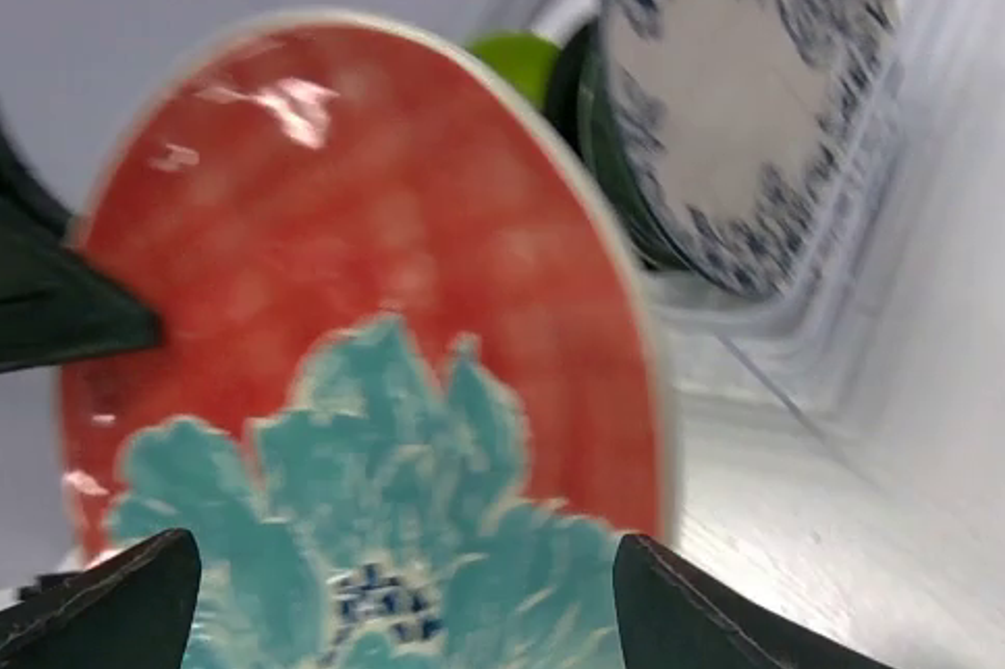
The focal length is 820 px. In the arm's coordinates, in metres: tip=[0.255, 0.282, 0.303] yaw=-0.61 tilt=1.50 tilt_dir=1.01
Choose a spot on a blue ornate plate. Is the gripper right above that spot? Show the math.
Blue ornate plate: at (395, 412)
Spot straight below the gripper: (559, 646)
Error right in the image: about -0.023 m
Error up in the image: about 0.058 m
Image right, in the arm's axes = (cos(yaw), sin(yaw)) = (cos(-0.61), sin(-0.61)) = (0.820, -0.573)
Image up, in the arm's axes = (-sin(yaw), cos(yaw)) = (0.573, 0.820)
Move = error right * image right + error up * image up = -0.023 * (0.820, -0.573) + 0.058 * (0.573, 0.820) = (0.014, 0.061) m
Target = tip + move = (0.255, 0.282) + (0.014, 0.061) = (0.269, 0.343) m
Distance to move = sqrt(0.014^2 + 0.061^2) = 0.063 m
Lined up (within 0.02 m)? 0.063 >= 0.02, so no
